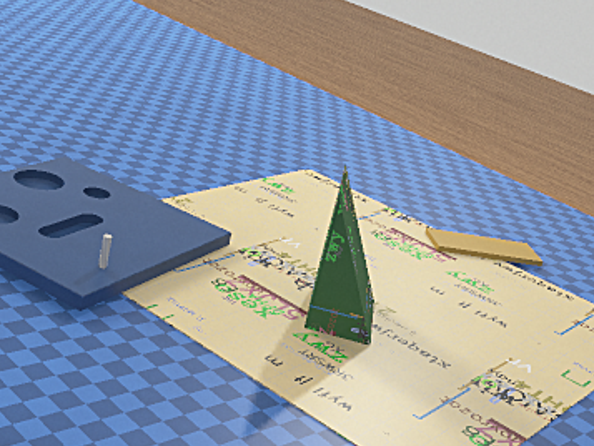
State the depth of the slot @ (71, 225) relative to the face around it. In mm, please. 7
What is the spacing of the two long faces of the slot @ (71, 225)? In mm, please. 16
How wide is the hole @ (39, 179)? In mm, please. 35
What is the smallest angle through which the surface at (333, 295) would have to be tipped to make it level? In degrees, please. 90
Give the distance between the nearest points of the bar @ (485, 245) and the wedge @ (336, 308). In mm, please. 125
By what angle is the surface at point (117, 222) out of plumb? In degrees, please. 90
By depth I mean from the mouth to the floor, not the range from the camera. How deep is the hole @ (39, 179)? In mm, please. 6
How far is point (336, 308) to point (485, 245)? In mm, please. 232
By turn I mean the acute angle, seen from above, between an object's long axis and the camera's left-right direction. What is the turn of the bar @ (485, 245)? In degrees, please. 10
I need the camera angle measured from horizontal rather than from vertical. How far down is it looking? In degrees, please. 21
